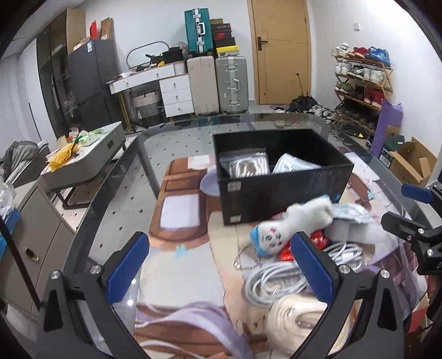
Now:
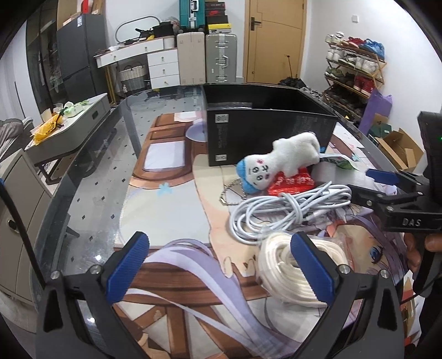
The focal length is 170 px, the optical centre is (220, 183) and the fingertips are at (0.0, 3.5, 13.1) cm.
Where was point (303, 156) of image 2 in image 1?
[316, 224]
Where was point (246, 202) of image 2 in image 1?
[260, 269]
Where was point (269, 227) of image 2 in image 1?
[280, 292]
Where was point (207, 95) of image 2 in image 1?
[218, 146]
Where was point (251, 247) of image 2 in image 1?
[262, 309]
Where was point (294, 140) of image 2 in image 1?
[307, 209]
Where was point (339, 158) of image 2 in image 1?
[352, 216]
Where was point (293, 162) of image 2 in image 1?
[306, 230]
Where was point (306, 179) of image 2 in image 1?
[319, 240]
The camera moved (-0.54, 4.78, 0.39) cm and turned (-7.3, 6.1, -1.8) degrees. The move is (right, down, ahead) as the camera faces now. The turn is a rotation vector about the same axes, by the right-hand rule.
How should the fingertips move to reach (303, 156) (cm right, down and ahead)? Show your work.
Match in image 1: (316, 224)
Lens distortion: too large to triangulate
Depth ≈ 14.6 cm
Right of the camera ≈ 7.9 cm
Down from the camera ≈ -2.5 cm
Offset = (right, down, depth) − fingertips = (7.9, -2.5, 14.6) − (0.0, 3.5, 13.1) = (7.9, -6.0, 1.5) cm
Would closing now pinch that exact spot? no
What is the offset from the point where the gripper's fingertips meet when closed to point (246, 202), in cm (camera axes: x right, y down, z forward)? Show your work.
Match in image 1: (260, 269)
Lens distortion: too large to triangulate
Depth ≈ 15.9 cm
Right of the camera = (x − centre x) × depth / focal length = (246 − 220) × 15.9 / 170 = 2.4 cm
Down from the camera = (y − centre y) × depth / focal length = (202 − 183) × 15.9 / 170 = 1.8 cm
Offset = (right, down, depth) − fingertips = (2.4, 1.8, 15.9) − (0.0, 3.5, 13.1) = (2.4, -1.7, 2.8) cm
Would closing now pinch that exact spot? no
